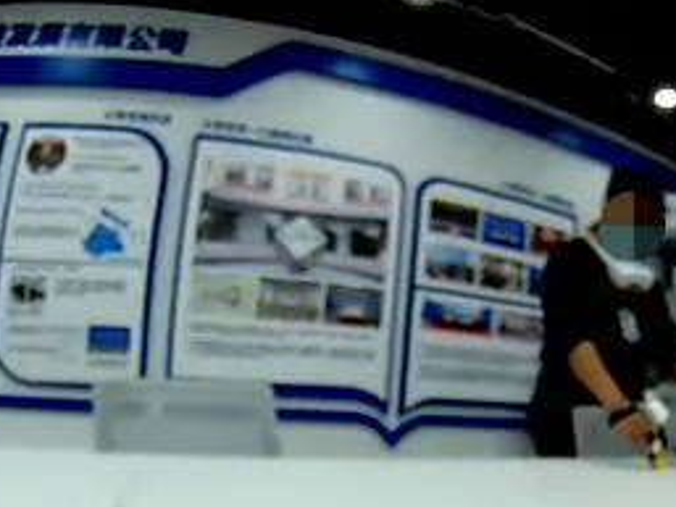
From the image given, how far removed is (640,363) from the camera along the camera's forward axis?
149.4 cm

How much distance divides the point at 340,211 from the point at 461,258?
0.616m

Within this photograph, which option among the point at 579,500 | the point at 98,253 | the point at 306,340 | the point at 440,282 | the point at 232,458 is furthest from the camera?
the point at 440,282

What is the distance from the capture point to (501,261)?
2.646m

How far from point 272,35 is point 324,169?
2.375ft

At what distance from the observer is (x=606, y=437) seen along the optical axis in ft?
4.443

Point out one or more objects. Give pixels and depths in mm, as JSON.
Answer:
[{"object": "standing person", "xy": [606, 342], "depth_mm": 1472}, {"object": "blue-trimmed wall panels", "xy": [90, 248], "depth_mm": 2111}]

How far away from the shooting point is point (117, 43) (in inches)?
89.60

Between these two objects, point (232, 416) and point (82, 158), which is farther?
point (82, 158)

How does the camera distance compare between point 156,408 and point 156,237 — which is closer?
point 156,408

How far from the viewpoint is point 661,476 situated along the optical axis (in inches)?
42.01

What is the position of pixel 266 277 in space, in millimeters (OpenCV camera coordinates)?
(-292, 92, 2305)

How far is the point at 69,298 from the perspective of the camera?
2053 millimetres

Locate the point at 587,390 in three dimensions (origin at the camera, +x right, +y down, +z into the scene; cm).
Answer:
(70.3, 36.2, 142.3)

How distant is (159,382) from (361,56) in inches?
78.38

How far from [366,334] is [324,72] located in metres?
1.243

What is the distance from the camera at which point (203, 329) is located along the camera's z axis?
2194mm

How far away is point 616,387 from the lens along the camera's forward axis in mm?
1344
